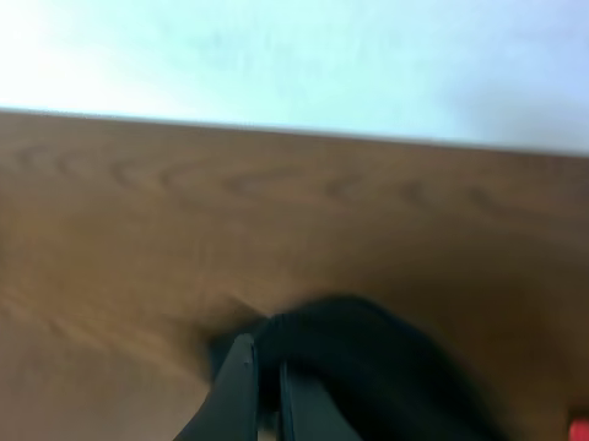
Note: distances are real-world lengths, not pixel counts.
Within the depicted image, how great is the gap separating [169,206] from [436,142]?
1.191ft

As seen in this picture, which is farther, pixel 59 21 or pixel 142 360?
pixel 59 21

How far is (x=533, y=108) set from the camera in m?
0.448

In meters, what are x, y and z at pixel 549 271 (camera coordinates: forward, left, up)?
(0.414, -0.256, -0.051)

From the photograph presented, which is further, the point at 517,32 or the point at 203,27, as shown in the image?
the point at 203,27

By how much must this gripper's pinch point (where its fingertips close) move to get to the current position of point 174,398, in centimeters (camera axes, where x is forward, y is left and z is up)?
(31.0, 11.8, -15.1)

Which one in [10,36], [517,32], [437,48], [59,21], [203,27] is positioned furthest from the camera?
[10,36]

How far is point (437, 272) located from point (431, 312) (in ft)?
0.150

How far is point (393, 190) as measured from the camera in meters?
0.495

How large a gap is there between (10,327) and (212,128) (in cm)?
38.6

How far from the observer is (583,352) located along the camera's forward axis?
1.221 ft

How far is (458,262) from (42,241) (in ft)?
1.792

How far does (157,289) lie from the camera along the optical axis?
475 mm

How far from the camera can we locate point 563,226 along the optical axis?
1.432 ft

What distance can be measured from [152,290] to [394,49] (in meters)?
0.390

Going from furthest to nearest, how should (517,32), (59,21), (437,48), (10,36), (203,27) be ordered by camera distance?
1. (10,36)
2. (59,21)
3. (203,27)
4. (437,48)
5. (517,32)

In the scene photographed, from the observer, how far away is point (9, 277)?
523 millimetres

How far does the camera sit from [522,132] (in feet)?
1.570

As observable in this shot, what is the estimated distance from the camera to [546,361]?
372mm

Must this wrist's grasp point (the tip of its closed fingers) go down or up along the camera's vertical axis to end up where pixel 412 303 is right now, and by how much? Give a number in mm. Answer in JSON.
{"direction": "down", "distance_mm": 51}

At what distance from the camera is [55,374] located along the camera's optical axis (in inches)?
17.24

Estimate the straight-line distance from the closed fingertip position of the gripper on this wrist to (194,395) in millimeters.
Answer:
355

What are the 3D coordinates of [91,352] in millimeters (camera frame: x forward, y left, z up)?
(446, 235, -153)

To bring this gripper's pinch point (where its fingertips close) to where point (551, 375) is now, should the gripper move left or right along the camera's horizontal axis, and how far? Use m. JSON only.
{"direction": "right", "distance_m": 0.234}

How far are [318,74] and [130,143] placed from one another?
329mm

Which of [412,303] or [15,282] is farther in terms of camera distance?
[15,282]

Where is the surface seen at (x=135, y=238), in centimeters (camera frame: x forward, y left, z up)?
(52.2, 21.4, -2.4)
